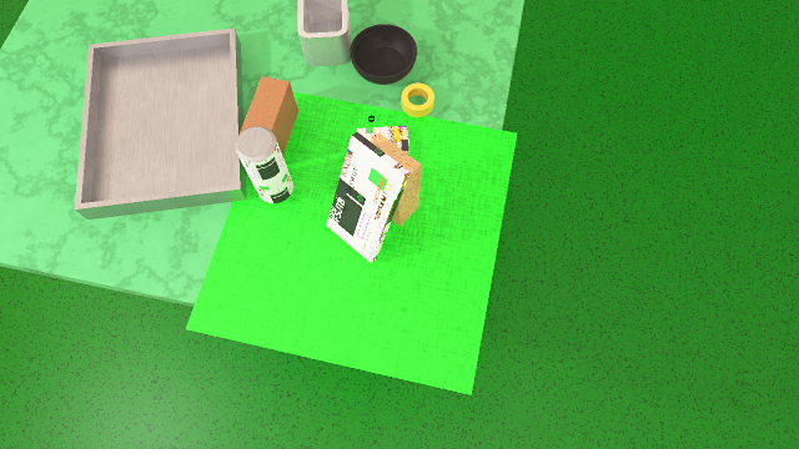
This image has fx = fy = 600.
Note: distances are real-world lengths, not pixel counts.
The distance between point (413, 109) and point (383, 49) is 14 cm.
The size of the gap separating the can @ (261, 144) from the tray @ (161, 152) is 2 cm.
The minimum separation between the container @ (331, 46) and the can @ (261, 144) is 20 cm.
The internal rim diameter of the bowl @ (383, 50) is 10 cm.
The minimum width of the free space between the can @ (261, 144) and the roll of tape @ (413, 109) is 21 cm.
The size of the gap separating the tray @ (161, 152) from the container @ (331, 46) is 10 cm.
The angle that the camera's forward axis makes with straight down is 23 degrees.
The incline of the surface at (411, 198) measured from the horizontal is 90 degrees.
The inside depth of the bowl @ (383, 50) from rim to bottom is 3 cm.
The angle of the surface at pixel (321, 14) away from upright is 0 degrees.
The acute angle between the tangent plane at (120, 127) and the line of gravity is 90 degrees.
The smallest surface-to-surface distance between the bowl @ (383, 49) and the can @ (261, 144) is 19 cm.
